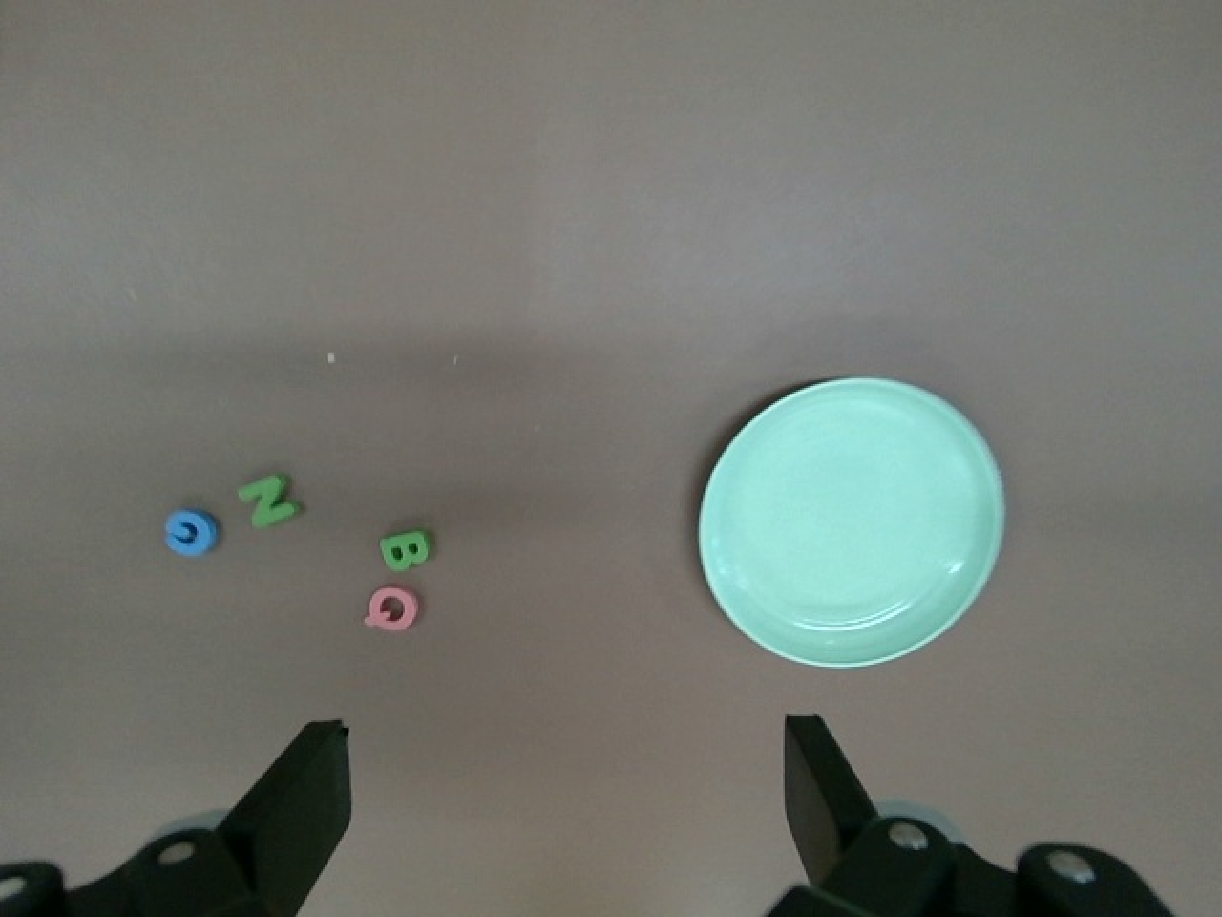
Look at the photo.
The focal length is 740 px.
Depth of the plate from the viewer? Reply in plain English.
0.498 meters or so.
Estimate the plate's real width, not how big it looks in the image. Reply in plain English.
Close to 0.199 meters.
